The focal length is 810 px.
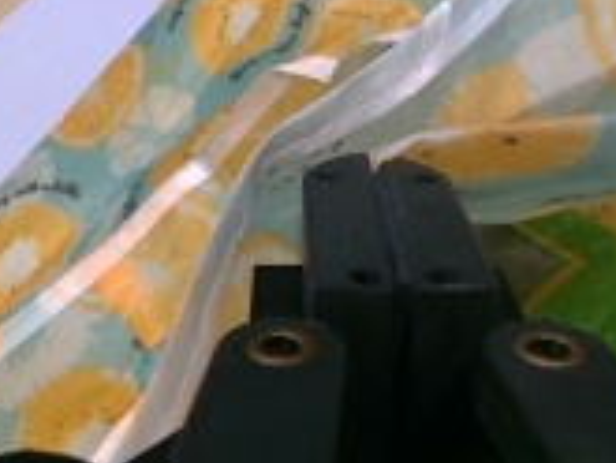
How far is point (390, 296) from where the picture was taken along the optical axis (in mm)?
84

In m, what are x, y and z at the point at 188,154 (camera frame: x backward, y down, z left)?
(-0.280, -0.026, 0.041)

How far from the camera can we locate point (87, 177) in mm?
303

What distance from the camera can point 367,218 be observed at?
0.328ft

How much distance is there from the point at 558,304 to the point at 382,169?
4.38 inches

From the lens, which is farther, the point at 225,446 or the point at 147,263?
the point at 147,263

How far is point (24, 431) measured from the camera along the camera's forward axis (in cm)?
24.8

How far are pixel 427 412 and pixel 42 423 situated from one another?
19.0 cm

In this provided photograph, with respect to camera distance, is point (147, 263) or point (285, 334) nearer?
point (285, 334)

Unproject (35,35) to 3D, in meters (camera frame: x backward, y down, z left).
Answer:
(-0.394, -0.095, 0.132)

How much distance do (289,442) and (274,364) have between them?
0.036 feet

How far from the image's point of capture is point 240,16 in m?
0.304

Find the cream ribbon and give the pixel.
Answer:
(349, 95)

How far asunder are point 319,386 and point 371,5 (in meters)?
0.226

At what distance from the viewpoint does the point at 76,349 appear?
0.835ft

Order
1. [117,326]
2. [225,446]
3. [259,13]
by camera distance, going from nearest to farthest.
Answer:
1. [225,446]
2. [117,326]
3. [259,13]

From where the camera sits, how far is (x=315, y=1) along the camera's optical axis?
0.287m

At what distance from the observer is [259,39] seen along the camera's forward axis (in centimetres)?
29.4
